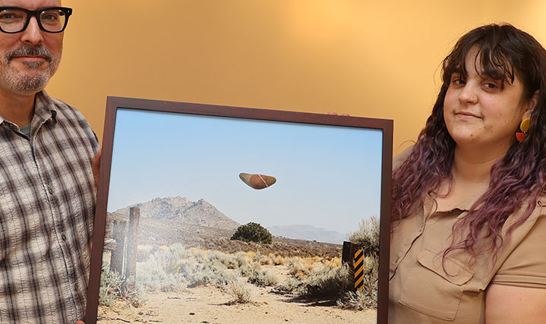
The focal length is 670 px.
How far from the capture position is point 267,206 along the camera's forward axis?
1.35m

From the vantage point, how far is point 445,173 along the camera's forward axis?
1510mm

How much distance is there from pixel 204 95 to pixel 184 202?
13.7ft

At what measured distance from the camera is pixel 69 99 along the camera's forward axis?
529 cm

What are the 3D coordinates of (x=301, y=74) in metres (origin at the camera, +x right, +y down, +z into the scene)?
(0.23, -0.71, 5.57)

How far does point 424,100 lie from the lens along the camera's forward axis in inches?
231

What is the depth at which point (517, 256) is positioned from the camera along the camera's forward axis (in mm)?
1292

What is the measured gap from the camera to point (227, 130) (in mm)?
1373

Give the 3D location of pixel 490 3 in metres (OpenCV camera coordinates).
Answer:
(1.80, -1.31, 5.75)

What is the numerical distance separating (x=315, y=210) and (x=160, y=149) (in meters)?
0.34

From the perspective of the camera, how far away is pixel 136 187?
1327 mm

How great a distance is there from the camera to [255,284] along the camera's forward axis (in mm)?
1324

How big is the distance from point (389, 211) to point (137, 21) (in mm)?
4287

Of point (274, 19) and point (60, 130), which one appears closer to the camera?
point (60, 130)

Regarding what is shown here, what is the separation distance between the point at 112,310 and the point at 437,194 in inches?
28.5

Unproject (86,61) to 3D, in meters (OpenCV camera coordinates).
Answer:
(-1.45, -0.78, 5.23)

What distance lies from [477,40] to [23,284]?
41.9 inches

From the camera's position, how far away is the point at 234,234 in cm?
133

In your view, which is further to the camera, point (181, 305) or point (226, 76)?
point (226, 76)

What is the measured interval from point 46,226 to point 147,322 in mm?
321

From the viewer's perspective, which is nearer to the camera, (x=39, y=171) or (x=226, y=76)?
(x=39, y=171)

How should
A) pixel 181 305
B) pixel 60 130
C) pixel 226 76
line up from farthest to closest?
pixel 226 76 > pixel 60 130 > pixel 181 305

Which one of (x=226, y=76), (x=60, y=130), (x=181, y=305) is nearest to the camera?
(x=181, y=305)
